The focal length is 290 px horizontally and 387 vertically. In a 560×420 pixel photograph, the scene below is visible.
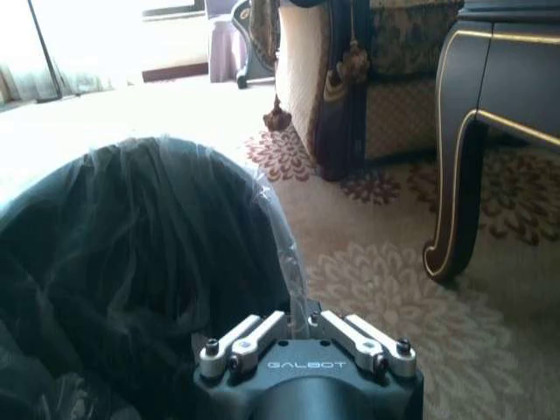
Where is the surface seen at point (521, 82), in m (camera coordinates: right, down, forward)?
(0.365, -0.153, 0.433)

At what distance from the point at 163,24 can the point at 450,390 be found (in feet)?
11.435

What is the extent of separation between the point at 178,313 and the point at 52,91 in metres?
3.781

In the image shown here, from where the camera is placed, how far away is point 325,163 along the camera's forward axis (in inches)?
42.55

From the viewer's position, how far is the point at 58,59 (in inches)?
115.01

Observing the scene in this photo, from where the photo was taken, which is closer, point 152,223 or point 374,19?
point 152,223

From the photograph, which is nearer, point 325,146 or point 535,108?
point 535,108

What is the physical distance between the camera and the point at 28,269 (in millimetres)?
193

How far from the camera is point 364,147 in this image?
42.55 inches

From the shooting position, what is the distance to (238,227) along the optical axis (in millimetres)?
227

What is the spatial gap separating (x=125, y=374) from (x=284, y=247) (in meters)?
0.140

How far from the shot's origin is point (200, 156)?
228mm

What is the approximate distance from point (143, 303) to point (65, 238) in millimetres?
65

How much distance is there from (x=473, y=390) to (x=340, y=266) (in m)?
0.343

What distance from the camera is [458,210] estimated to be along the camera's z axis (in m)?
0.598

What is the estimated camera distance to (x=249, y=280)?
228mm

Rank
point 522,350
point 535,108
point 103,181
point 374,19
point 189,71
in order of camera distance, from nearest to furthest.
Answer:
point 103,181
point 535,108
point 522,350
point 374,19
point 189,71

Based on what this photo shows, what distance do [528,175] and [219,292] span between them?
1.235 meters

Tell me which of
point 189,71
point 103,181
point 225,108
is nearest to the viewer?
point 103,181

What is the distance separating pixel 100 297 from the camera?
0.213m

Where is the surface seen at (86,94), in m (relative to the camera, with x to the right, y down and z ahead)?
(-2.064, -0.962, 2.973)

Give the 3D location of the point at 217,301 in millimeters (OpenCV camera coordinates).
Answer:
(-53, 52, 232)

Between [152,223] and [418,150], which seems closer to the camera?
[152,223]
